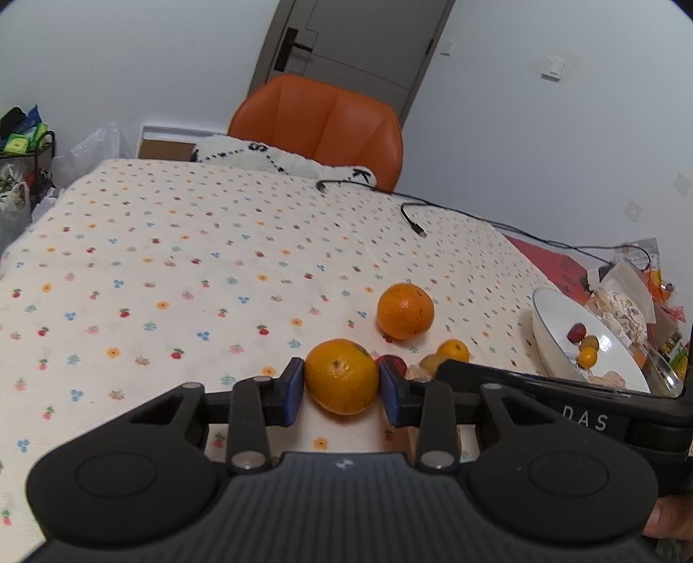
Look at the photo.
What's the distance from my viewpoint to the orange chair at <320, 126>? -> Around 82.9 cm.
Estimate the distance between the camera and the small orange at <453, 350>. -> 21.1 cm, roughly.
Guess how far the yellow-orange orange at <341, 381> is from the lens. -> It's roughly 13.8 cm from the lens.
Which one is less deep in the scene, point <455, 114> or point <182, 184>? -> The closer one is point <182, 184>.
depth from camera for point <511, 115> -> That's 104.3 cm.
